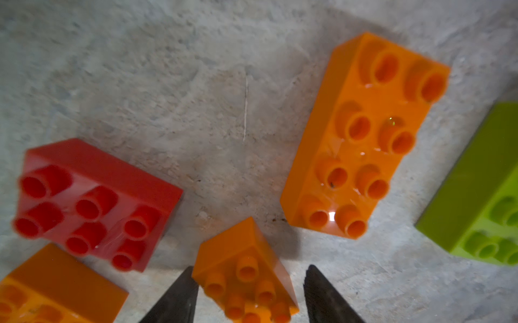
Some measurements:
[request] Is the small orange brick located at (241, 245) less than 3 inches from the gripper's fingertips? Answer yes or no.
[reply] yes
